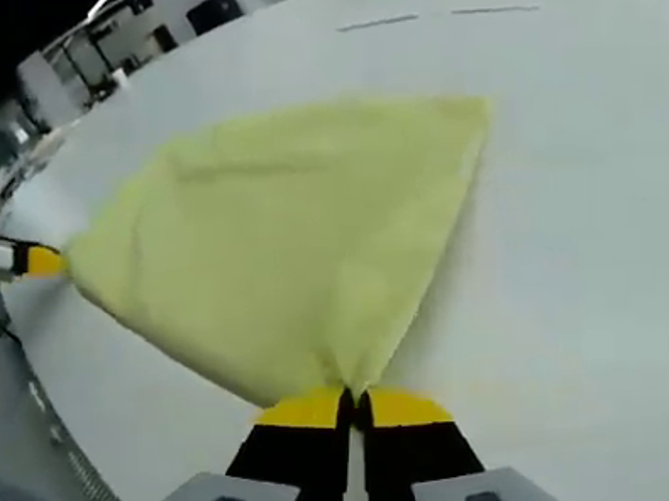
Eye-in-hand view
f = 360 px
At what distance from the camera does the yellow-green garment at 293,241 appear? Use a full sentence.
The distance between the camera and the yellow-green garment at 293,241 comes out to 7.4 in.
From the camera, how far is the white table at 632,165? Use a full sentence.
Relative to the camera, the white table at 632,165 sits at a depth of 5.6 in.
So how far away from us is the point at 290,168 in this picture? Use a full sentence.
In this image, the depth of the point at 290,168 is roughly 9.2 in.
